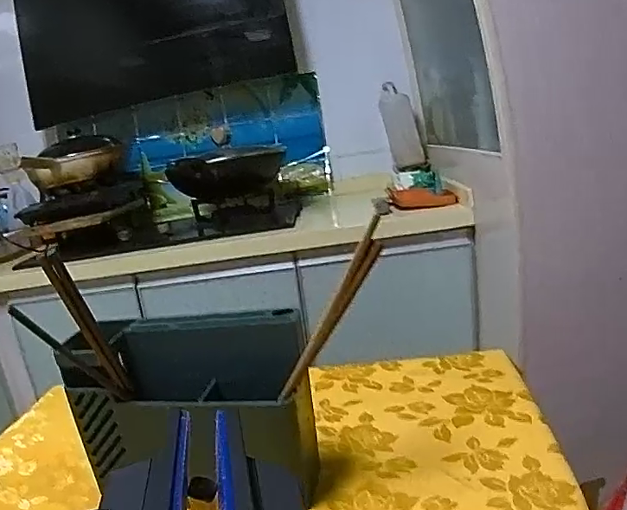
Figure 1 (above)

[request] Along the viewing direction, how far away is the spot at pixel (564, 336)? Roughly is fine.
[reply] 34 inches
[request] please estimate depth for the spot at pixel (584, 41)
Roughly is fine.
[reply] 30 inches
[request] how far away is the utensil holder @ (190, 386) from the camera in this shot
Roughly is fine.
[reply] 18 inches
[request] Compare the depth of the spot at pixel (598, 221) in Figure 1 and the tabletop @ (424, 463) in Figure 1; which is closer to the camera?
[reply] The tabletop @ (424, 463) in Figure 1
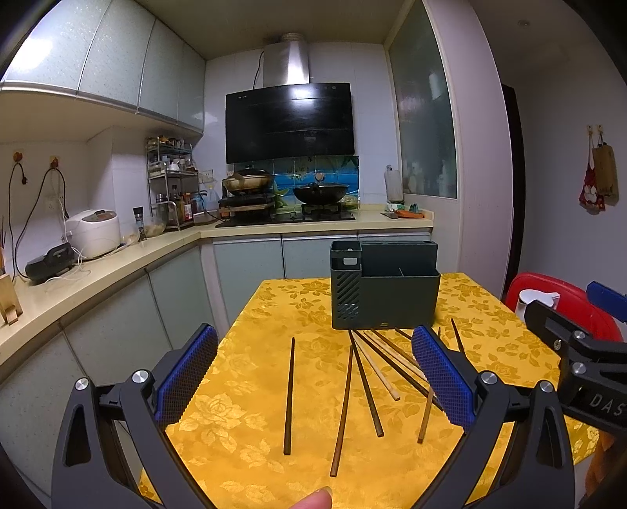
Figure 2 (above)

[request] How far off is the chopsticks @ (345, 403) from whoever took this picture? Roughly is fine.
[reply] 11 inches
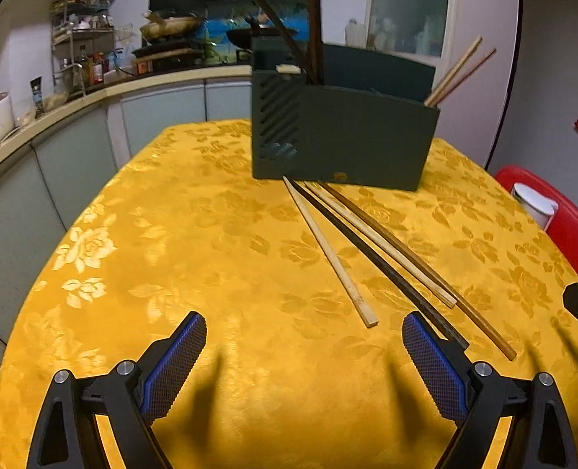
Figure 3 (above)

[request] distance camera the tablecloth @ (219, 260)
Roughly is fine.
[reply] 8 inches
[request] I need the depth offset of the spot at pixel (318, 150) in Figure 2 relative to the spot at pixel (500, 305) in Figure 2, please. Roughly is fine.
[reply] 38 inches
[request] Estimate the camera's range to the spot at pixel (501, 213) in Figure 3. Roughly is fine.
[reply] 11 inches
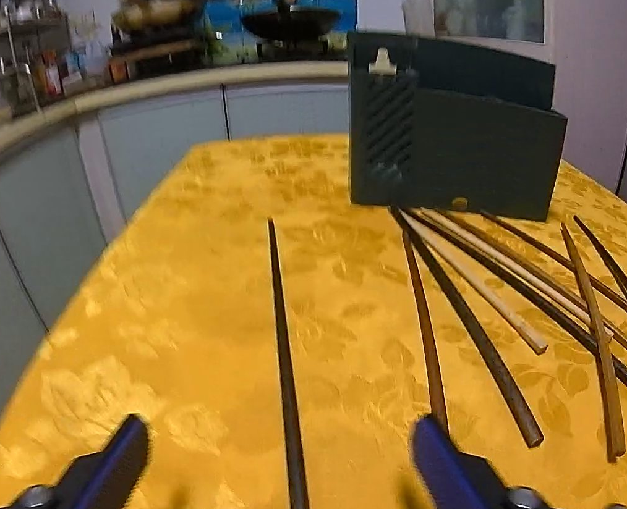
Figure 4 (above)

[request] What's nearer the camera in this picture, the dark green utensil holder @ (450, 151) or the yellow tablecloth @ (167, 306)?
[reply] The yellow tablecloth
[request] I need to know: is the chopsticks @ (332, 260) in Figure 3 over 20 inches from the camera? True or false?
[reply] False
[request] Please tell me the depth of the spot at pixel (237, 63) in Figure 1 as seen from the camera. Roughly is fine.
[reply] 57 inches
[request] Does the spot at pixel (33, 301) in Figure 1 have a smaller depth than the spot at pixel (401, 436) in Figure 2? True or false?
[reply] False
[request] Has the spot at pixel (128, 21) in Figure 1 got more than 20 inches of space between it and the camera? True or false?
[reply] True
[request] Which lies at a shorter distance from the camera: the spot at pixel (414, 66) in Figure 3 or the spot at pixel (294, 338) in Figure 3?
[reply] The spot at pixel (294, 338) in Figure 3
